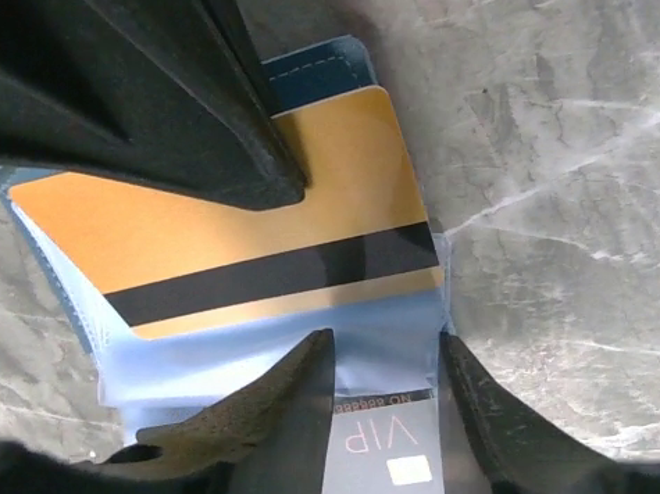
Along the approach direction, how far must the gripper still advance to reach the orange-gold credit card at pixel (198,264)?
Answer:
Moving straight along its axis, the tool tip reaches the level of the orange-gold credit card after 1.1cm.
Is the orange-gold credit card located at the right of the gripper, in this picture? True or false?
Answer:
false
